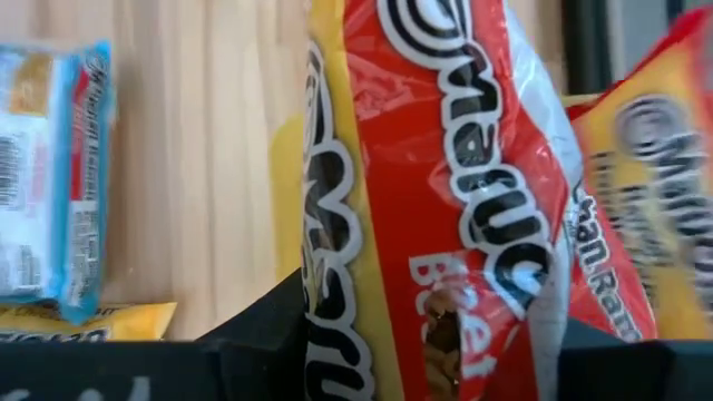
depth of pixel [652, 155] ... 13 cm
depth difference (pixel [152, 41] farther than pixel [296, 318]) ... 14 cm
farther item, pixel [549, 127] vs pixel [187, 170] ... Pixel [187, 170]
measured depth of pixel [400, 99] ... 6 cm
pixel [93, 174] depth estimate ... 18 cm
